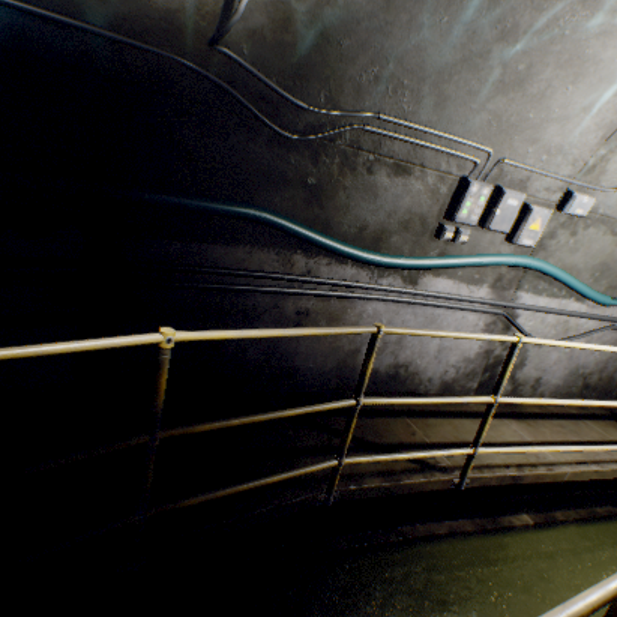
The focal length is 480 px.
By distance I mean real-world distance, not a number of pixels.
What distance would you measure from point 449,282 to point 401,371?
1.04 meters

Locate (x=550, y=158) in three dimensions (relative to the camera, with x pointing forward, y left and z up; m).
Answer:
(4.42, -2.21, 1.36)

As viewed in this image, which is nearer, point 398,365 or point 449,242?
point 449,242

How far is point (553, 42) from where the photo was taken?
11.6 ft

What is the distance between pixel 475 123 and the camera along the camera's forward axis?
4.00 meters

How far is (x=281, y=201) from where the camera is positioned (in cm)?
376

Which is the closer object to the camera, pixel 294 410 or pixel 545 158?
pixel 294 410

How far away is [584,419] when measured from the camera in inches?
220

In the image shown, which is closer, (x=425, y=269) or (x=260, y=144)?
(x=260, y=144)

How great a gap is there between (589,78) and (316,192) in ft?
7.60

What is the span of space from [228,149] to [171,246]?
2.57 ft

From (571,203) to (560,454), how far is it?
2434 mm

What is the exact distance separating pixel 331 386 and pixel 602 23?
140 inches

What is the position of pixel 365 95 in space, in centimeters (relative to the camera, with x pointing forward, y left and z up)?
(357, -42, 155)

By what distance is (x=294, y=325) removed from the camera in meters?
4.32

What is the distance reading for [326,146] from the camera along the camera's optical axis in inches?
147

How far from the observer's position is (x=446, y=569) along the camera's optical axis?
408 cm

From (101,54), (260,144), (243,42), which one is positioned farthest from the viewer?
(260,144)

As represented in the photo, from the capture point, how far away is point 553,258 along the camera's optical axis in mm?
5140

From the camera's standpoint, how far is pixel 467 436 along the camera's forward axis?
452 cm

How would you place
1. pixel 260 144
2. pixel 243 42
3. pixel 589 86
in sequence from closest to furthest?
pixel 243 42 → pixel 260 144 → pixel 589 86

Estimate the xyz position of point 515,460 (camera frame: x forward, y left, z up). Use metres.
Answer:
(4.28, -1.88, -1.38)

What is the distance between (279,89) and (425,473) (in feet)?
9.80
